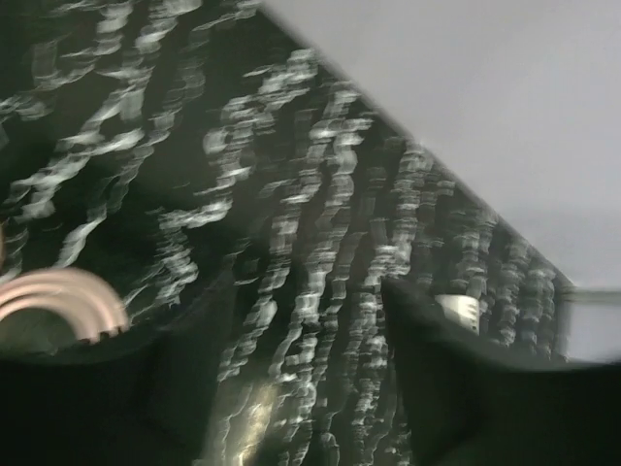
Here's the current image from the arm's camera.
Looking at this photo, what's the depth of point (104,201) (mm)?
~336 mm

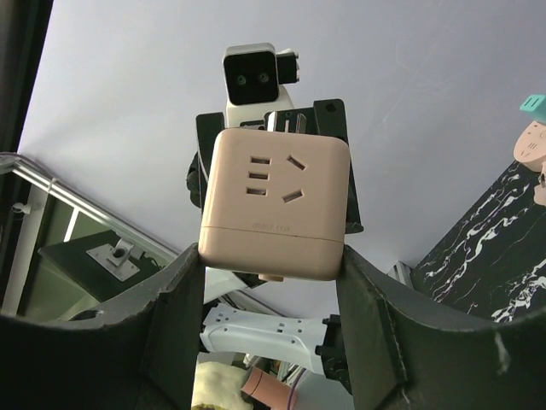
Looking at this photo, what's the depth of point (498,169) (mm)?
~585 mm

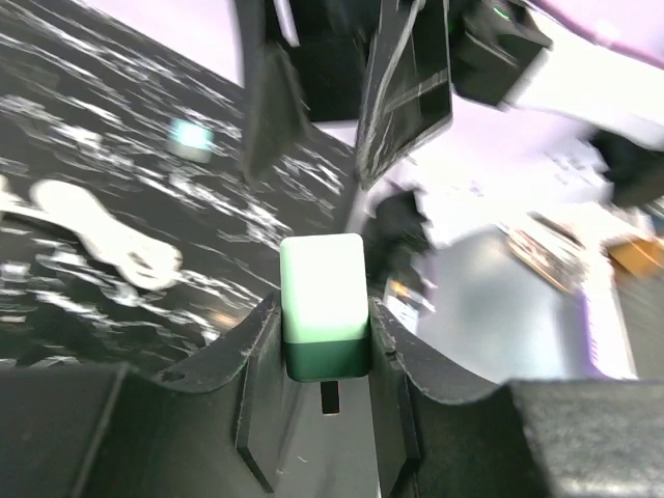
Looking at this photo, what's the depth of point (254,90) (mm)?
~199 mm

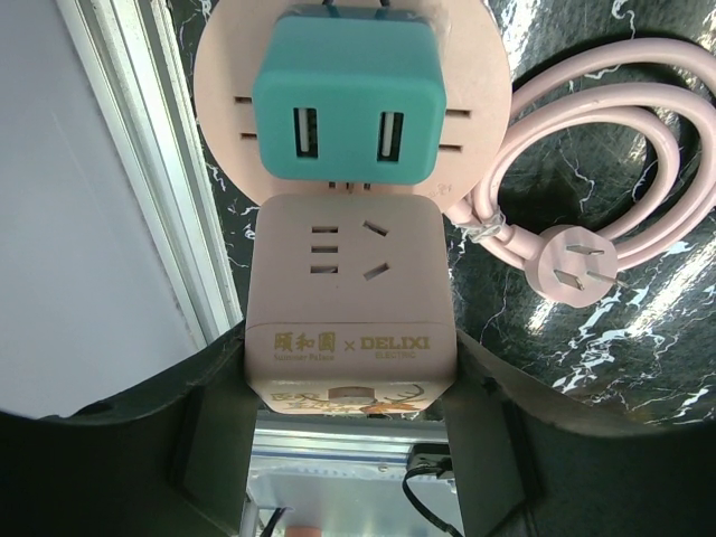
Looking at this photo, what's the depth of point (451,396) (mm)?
~116 mm

